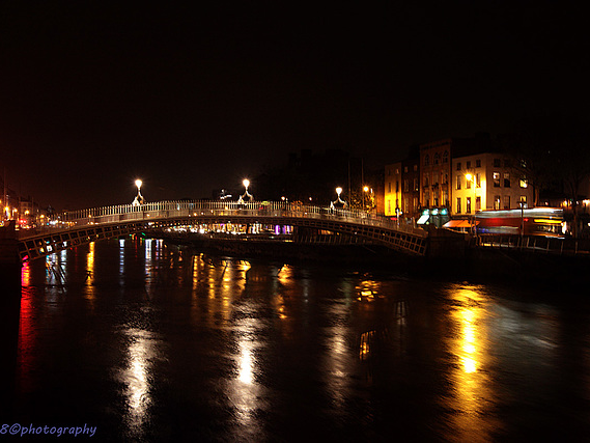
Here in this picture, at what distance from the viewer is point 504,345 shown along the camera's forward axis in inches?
751

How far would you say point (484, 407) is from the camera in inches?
494

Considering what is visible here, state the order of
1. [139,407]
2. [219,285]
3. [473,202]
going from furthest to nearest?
1. [473,202]
2. [219,285]
3. [139,407]

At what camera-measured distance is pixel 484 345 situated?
19120 mm

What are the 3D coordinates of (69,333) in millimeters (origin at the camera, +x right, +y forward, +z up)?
(-9002, 20470, -4482)

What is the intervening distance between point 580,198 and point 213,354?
61417 millimetres

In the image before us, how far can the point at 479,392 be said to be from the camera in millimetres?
13636

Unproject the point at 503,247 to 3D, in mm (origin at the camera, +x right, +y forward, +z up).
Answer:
(15735, 39342, -1962)

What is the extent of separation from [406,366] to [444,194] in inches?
2164

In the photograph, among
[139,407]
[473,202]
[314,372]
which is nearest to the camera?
[139,407]

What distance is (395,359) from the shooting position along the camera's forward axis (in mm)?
16932

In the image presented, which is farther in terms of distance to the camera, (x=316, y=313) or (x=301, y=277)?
(x=301, y=277)

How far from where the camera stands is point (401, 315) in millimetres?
25350

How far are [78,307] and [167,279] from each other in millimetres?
14673

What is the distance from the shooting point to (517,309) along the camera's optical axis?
26.4 m

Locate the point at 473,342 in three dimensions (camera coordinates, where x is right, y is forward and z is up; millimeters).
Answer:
(6721, 19615, -4576)

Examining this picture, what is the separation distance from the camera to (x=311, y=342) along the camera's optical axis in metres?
19.4

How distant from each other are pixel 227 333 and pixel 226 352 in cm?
319

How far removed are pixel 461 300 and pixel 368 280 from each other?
10.9 meters

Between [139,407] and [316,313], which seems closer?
[139,407]

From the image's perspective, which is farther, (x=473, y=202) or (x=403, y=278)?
(x=473, y=202)

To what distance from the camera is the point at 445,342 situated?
19.5 m

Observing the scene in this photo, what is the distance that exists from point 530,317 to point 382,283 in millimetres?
14148
